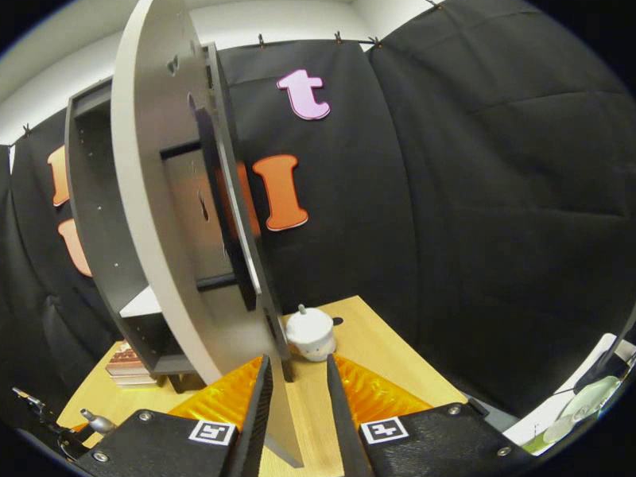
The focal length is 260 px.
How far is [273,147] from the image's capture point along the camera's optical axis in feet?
2.234

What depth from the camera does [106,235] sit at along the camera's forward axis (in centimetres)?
43.6

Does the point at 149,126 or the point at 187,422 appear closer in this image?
the point at 187,422

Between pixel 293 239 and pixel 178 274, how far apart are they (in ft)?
2.061

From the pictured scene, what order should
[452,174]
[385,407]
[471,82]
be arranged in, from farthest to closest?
1. [452,174]
2. [471,82]
3. [385,407]

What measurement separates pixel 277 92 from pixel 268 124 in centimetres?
13.3

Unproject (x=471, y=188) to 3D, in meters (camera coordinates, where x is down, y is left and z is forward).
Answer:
(-0.165, -0.446, 0.629)

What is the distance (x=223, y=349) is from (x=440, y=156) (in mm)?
783

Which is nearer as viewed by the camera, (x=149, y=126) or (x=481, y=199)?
(x=149, y=126)

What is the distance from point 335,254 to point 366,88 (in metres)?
0.661

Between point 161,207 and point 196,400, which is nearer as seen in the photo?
point 196,400

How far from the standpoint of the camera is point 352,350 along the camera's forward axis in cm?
57.5

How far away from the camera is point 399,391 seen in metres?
0.089

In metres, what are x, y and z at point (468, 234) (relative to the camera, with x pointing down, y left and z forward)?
(-0.017, -0.464, 0.682)

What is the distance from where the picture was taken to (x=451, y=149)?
63.6 cm

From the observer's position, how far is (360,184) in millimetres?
774

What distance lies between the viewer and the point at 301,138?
69.9cm

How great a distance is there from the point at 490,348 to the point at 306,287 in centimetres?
71.8

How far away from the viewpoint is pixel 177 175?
14.7cm

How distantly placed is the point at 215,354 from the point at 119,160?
13.6 cm

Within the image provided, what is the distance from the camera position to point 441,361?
0.886 meters

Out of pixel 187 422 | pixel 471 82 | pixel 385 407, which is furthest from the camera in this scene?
pixel 471 82

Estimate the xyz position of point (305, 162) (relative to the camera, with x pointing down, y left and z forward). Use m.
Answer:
(-0.253, 0.033, 0.715)
